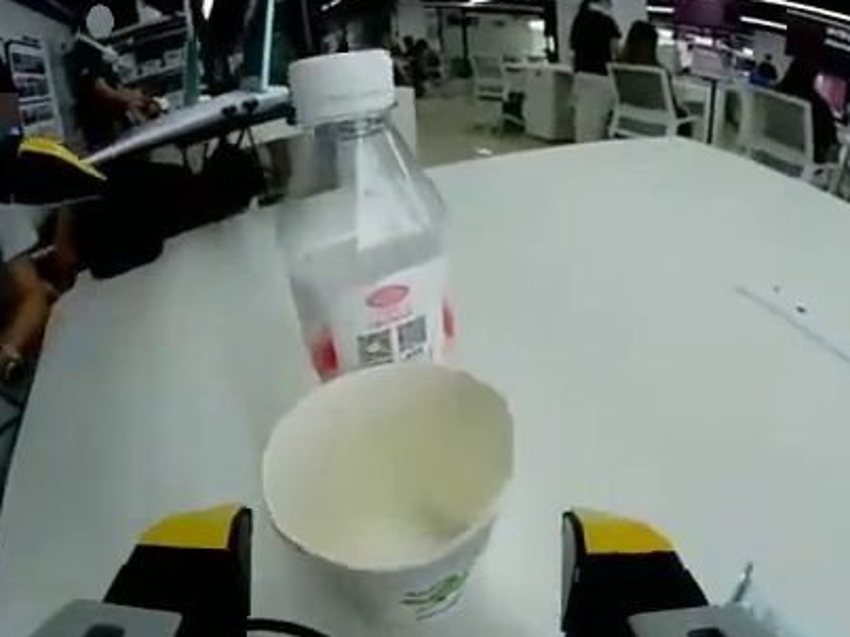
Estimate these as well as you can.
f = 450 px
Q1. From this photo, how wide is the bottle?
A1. 54 mm

